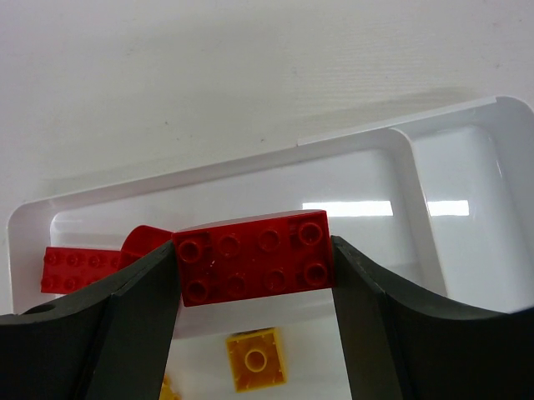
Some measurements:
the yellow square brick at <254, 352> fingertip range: 87 mm
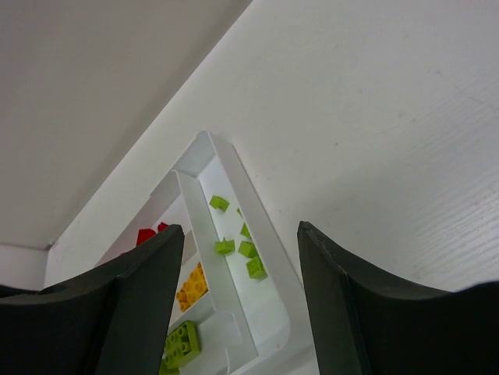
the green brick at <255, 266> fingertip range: 160 mm
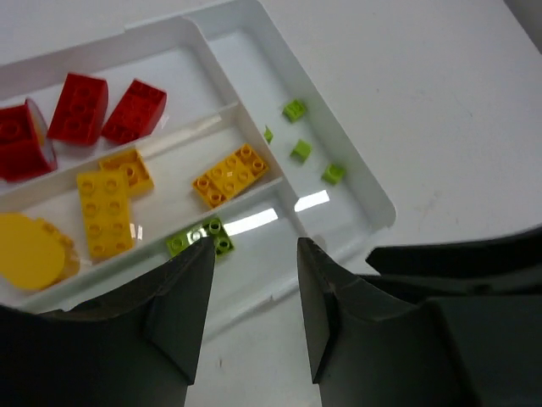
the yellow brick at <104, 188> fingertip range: 148 mm
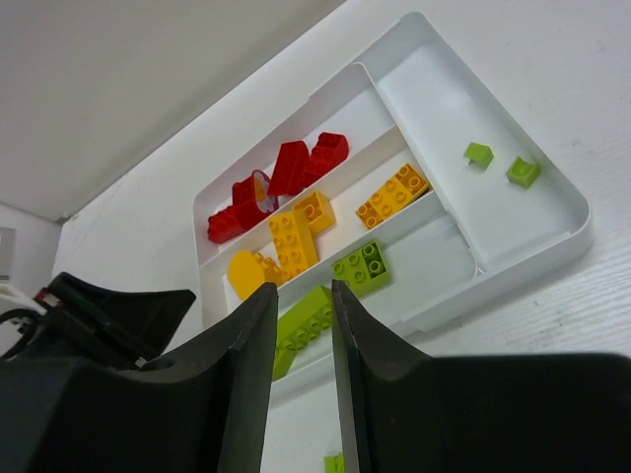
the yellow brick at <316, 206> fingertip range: 244 mm
